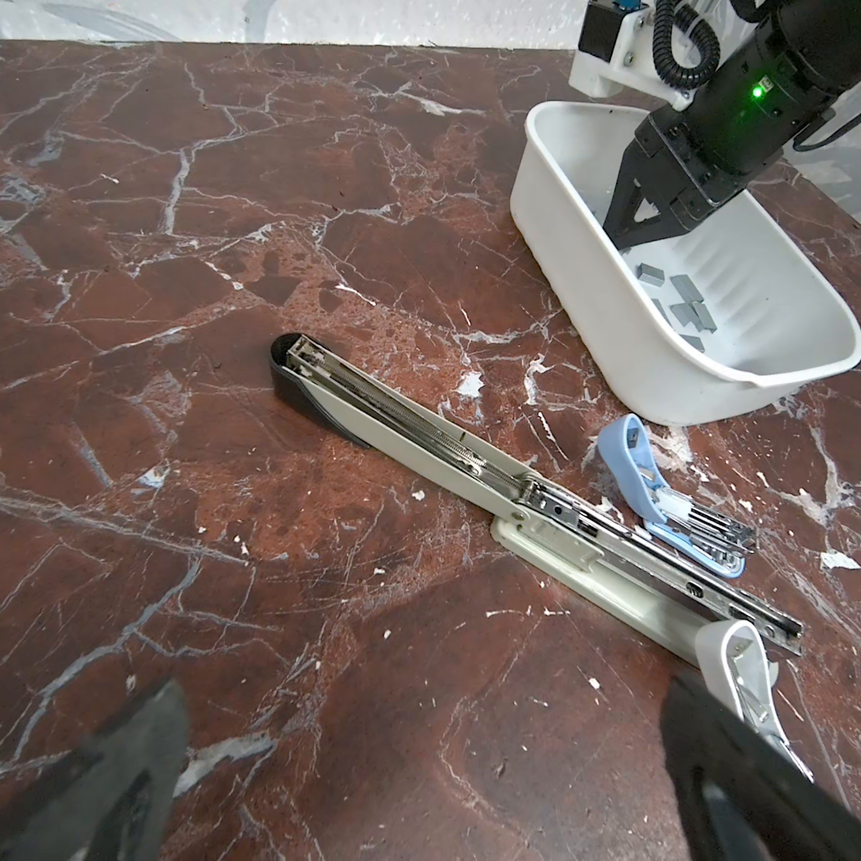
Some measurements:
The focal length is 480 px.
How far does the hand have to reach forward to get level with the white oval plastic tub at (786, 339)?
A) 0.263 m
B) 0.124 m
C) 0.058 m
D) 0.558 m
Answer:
A) 0.263 m
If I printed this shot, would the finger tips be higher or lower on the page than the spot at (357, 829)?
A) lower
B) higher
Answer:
B) higher
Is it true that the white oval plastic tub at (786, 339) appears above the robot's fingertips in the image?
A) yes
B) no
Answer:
A) yes
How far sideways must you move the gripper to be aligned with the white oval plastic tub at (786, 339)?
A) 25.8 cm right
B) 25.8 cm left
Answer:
A) 25.8 cm right
